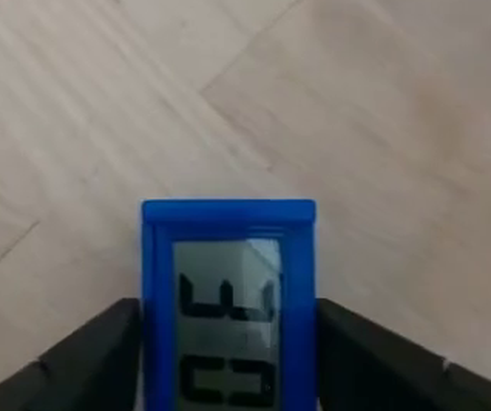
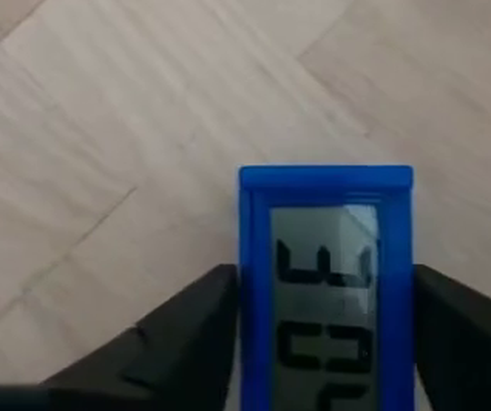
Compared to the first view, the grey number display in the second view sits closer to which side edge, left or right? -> right
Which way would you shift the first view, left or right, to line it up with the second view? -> right
